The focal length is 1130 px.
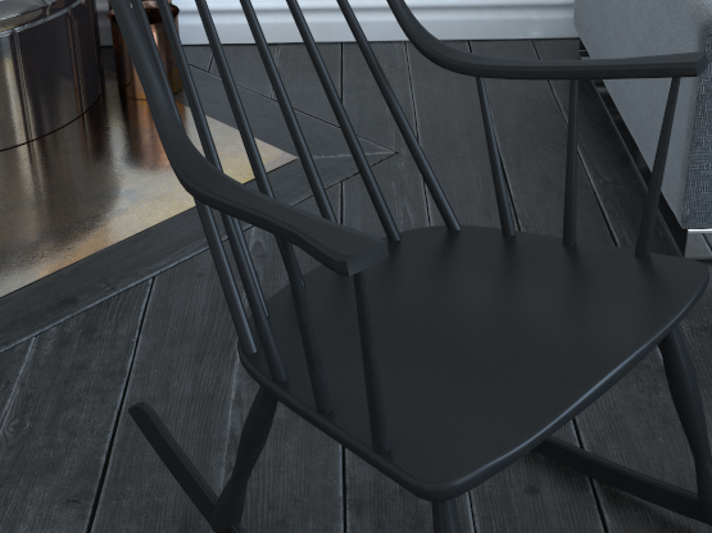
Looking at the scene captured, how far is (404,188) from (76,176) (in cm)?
70

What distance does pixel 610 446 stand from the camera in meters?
1.70

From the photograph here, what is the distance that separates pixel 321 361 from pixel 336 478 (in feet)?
1.69

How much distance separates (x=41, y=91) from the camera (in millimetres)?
2519

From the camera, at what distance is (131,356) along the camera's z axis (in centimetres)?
189

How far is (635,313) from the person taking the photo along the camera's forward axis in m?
1.31

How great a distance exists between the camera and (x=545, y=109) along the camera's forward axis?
266cm

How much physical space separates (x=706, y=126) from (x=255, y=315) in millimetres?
1031

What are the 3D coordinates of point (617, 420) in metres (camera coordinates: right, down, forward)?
(0.39, 0.23, 1.74)

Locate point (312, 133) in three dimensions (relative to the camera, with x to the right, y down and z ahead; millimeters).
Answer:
(-100, -303, 2566)

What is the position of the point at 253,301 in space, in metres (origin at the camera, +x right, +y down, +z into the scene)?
(-0.11, 0.04, 1.24)

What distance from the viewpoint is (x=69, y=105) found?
2.61 metres

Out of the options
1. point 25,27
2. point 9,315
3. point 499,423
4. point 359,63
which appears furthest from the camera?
point 359,63

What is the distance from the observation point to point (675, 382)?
1.43 m

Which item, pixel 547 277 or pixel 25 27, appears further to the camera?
pixel 25 27

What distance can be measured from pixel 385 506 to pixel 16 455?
545 mm

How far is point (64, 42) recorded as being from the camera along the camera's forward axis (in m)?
2.53

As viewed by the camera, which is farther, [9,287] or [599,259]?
[9,287]

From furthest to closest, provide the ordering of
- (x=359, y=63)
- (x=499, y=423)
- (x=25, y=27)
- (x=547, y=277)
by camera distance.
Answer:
1. (x=359, y=63)
2. (x=25, y=27)
3. (x=547, y=277)
4. (x=499, y=423)

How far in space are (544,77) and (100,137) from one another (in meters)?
1.42

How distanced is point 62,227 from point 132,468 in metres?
0.71

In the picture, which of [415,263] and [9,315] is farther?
[9,315]

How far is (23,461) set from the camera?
1.69 metres
